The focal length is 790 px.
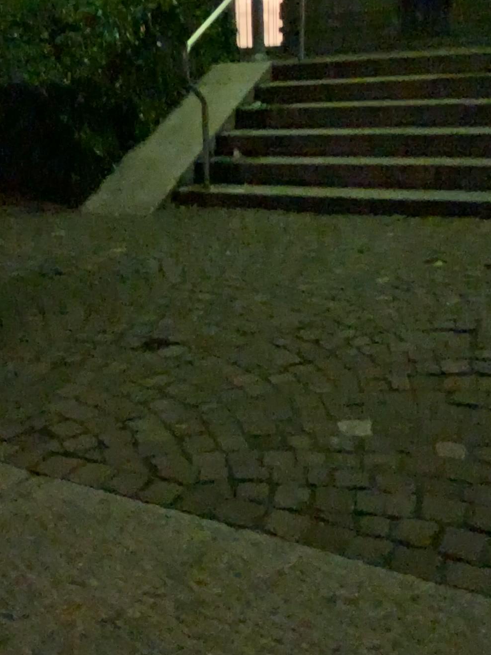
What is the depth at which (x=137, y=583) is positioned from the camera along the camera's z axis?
1477 mm

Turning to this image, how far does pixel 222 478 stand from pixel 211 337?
102 centimetres

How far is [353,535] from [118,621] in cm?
53

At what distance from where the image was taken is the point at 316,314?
301cm

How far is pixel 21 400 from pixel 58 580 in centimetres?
95

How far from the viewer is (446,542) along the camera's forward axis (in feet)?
5.21

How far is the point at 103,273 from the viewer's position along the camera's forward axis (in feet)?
12.2

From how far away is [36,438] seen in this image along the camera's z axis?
82.8 inches

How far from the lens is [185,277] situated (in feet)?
11.8

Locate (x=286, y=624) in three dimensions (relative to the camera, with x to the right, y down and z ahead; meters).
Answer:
(0.07, 0.52, 1.36)

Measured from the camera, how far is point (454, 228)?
4.35m

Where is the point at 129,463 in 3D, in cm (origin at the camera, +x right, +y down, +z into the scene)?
(-29, 34, 194)

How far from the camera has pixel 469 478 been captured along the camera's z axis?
6.07ft

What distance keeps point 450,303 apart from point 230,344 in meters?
0.91

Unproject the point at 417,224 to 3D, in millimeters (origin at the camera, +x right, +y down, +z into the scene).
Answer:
(963, -573, 4505)

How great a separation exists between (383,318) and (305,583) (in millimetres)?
1604

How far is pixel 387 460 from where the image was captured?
76.8 inches

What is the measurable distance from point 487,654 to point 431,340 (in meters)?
1.51
